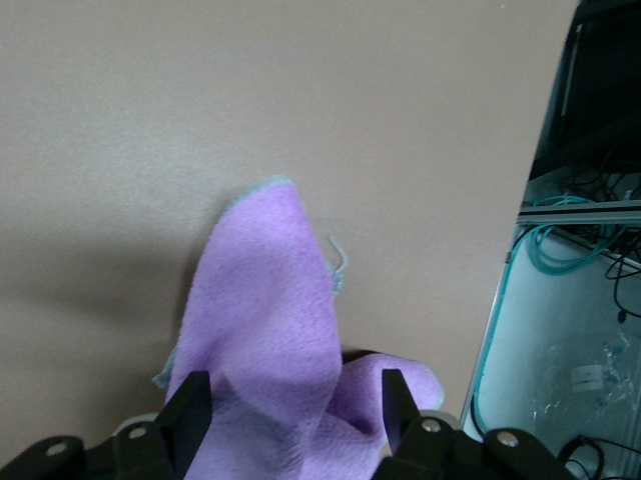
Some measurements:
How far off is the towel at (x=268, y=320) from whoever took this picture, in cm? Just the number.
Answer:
16.1
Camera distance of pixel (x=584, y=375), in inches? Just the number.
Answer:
49.0
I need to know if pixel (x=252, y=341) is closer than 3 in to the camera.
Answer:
no
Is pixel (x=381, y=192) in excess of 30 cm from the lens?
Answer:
no
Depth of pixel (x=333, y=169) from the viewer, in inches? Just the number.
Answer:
8.9
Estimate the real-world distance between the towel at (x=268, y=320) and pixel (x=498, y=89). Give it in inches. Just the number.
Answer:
8.7
